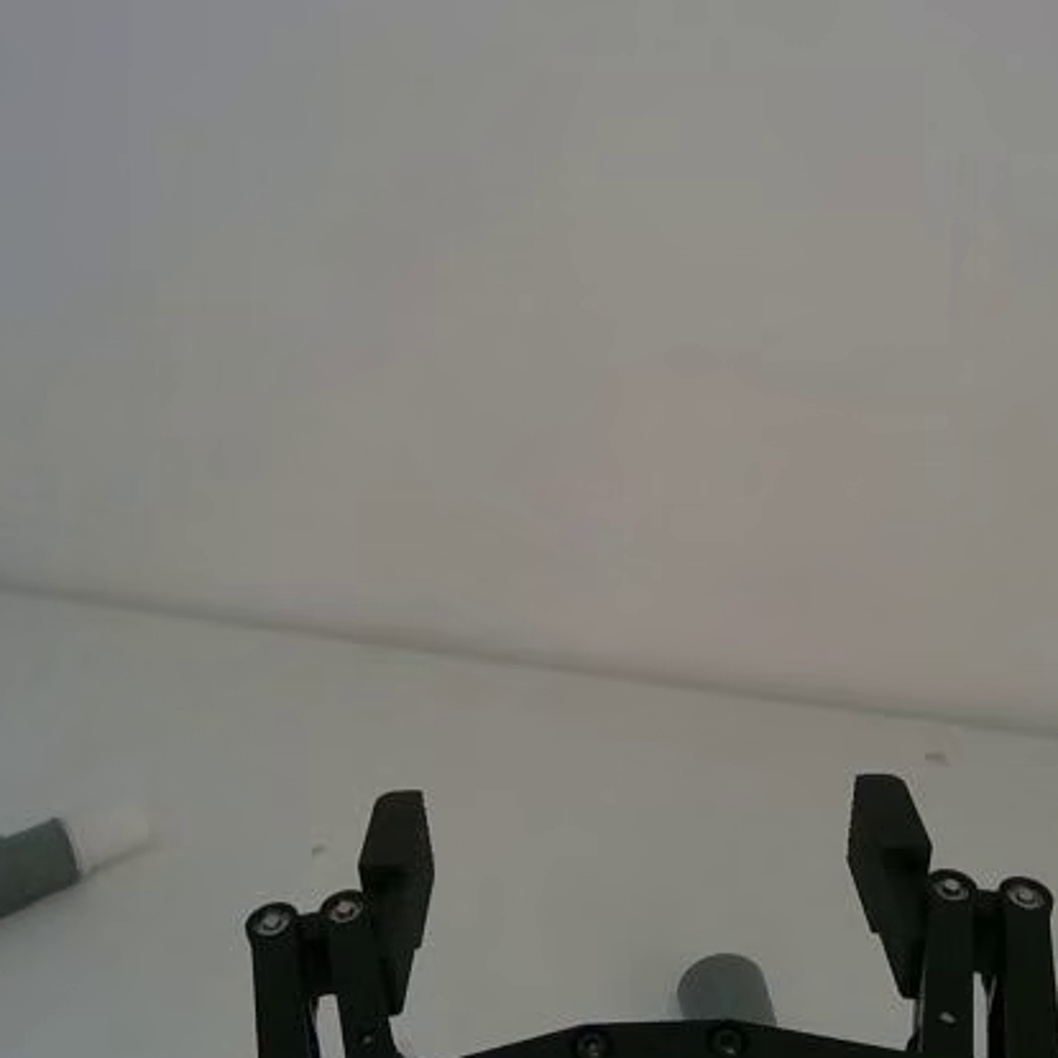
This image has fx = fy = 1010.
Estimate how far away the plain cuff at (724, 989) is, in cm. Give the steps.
Actual size ≈ 2.7 cm
Edges: (678, 989), (767, 989)
Size in the image = 767 - 678 = 89 px
Depth = focal length × actual size / size in the image = 1010 × 2.7 / 89 = 30.6 cm
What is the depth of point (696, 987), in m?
0.30
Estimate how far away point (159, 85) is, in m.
0.42
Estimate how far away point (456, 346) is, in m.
0.45
